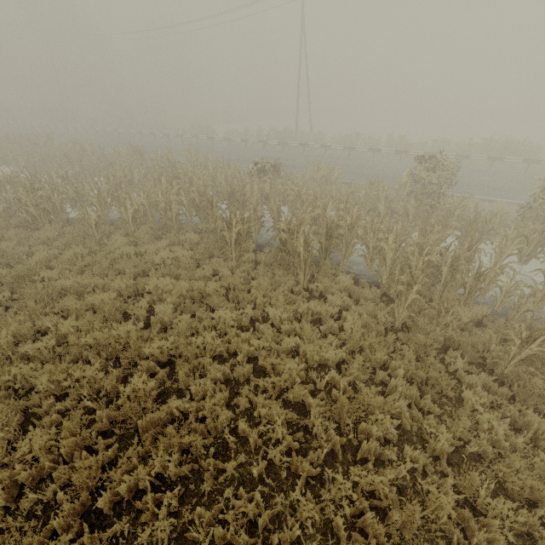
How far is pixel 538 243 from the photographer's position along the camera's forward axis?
8773 millimetres

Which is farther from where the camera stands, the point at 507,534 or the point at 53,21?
the point at 53,21

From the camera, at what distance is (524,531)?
3547mm

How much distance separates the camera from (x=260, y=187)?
1230 centimetres

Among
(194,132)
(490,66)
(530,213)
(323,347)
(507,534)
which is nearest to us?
(507,534)

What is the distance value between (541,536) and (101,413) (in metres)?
6.57

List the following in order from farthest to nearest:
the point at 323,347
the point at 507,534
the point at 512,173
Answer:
the point at 512,173 → the point at 323,347 → the point at 507,534

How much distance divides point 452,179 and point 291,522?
13135mm

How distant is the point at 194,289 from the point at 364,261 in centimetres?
579

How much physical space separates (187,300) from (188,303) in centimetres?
9

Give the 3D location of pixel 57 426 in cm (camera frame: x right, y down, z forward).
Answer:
(-377, 270, 478)

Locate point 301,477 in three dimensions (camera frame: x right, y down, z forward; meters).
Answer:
(0.40, 2.89, 3.84)

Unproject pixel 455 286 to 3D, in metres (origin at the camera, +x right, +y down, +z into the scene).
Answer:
(5.22, 0.40, 7.79)

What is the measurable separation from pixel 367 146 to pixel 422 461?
83.7ft

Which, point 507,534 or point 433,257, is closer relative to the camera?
point 507,534

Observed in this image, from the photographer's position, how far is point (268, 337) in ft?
19.2

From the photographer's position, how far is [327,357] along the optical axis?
5762mm

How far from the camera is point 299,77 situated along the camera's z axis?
26.8 meters

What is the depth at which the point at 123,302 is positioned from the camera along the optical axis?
7160 mm

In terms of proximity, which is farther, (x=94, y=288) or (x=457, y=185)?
(x=457, y=185)
